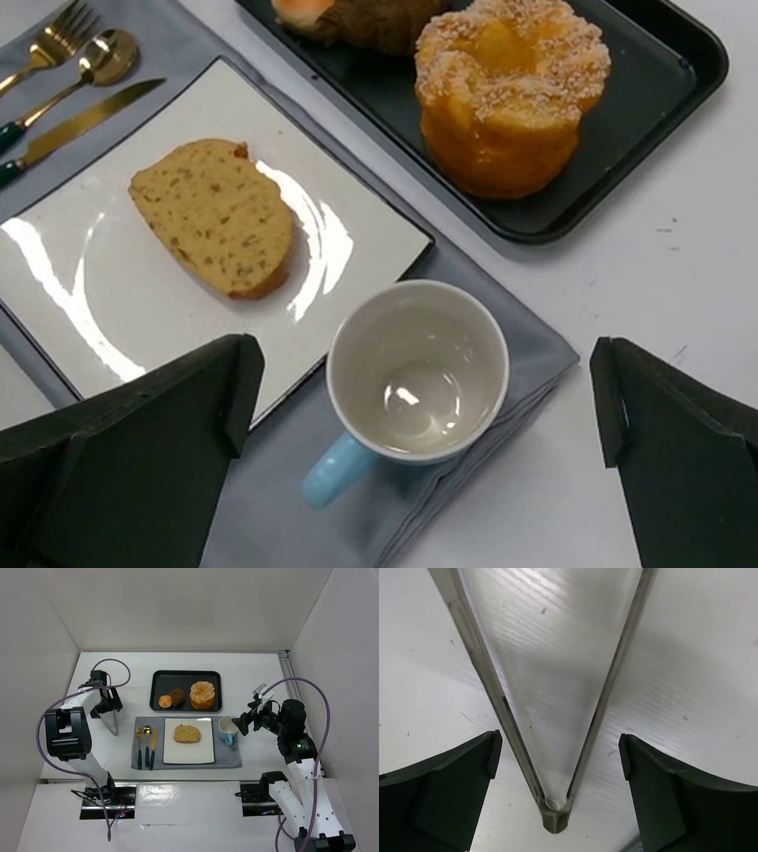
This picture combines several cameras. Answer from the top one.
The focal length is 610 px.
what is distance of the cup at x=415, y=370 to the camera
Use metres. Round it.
0.36
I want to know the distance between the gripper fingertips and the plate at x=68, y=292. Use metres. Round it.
0.32
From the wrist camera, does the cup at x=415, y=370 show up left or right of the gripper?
left
